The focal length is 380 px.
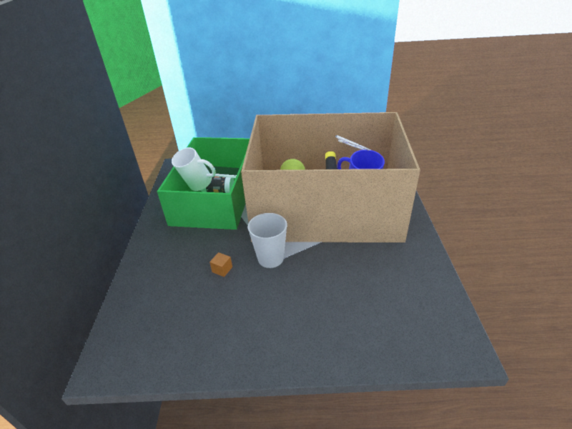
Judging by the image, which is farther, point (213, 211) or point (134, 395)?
point (213, 211)

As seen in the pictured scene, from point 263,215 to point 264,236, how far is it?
0.199 ft

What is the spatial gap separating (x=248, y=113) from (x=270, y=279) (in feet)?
2.676

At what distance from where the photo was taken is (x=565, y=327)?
169.8cm

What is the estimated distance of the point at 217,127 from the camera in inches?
60.64

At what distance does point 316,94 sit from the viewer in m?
1.462

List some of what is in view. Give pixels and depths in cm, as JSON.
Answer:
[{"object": "cup", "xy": [268, 246], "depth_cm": 88.0}, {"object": "block", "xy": [221, 264], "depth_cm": 90.7}, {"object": "mug", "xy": [193, 169], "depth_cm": 106.4}]

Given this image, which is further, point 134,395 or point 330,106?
point 330,106

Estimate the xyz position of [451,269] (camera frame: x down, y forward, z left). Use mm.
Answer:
(131, 910, -392)

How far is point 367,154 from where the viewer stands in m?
1.003

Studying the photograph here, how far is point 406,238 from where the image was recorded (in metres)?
1.000

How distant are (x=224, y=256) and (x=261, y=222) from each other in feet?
0.393

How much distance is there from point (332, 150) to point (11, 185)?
0.804m

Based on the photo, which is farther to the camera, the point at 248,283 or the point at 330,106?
the point at 330,106

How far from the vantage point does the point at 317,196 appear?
0.910m

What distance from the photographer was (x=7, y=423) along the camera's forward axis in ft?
4.878

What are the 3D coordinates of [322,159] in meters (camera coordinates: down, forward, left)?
(-0.169, 1.186, -0.114)

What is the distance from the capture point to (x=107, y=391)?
2.354 ft
